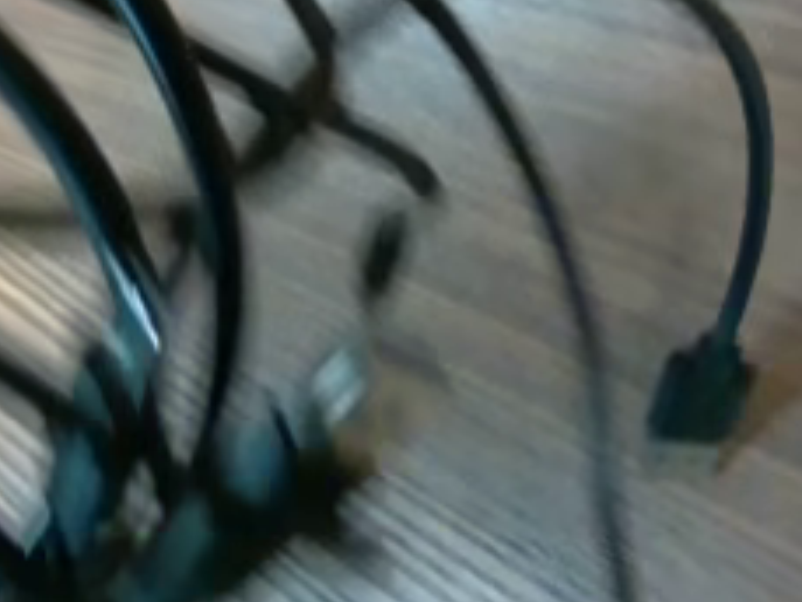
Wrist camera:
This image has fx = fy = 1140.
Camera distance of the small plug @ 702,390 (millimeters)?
around 212 millimeters
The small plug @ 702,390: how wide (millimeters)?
around 15 millimeters
